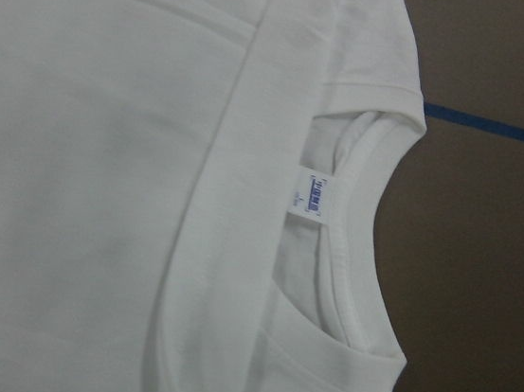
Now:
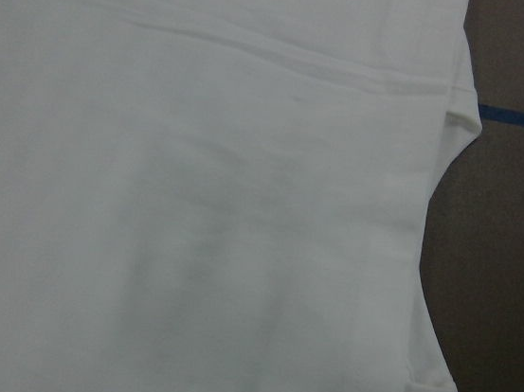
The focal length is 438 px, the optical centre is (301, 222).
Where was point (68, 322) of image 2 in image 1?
[79, 330]
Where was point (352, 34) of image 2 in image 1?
[326, 28]
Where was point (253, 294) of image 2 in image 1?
[261, 289]
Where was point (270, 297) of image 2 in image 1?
[277, 291]
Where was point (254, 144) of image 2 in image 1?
[245, 140]
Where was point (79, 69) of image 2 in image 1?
[40, 46]
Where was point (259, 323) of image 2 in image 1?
[269, 316]
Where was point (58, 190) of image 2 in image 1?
[41, 189]
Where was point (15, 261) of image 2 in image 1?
[5, 269]
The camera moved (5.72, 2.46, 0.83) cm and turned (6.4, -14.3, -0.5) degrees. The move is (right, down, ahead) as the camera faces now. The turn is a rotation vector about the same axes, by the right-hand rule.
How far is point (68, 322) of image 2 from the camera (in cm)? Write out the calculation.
Match in image 1: (79, 330)
Lens distortion: small
Corrected for the turn = (79, 330) rotated by (-6.4, 14.3, 0.5) degrees = (198, 370)
Disparity in x = 198 − 68 = 130 px
Pixels from centre = 198 − 301 = -103 px
Depth = (focal length × move right − pixels from centre × move ahead) ÷ disparity = (438 × 5.72 − (-103) × 0.83) ÷ 130 = (2505.36 − (-85.49)) ÷ 130 = 2590.85 ÷ 130 = 19.9 cm
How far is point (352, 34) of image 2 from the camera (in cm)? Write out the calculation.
Match in image 1: (326, 28)
Lens distortion: small
Corrected for the turn = (326, 28) rotated by (-6.4, 14.3, 0.5) degrees = (438, 77)
Disparity in x = 438 − 352 = 86 px
Pixels from centre = 438 − 301 = 137 px
Depth = (focal length × move right − pixels from centre × move ahead) ÷ disparity = (438 × 5.72 − 137 × 0.83) ÷ 86 = (2505.36 − 113.71) ÷ 86 = 2391.65 ÷ 86 = 27.8 cm
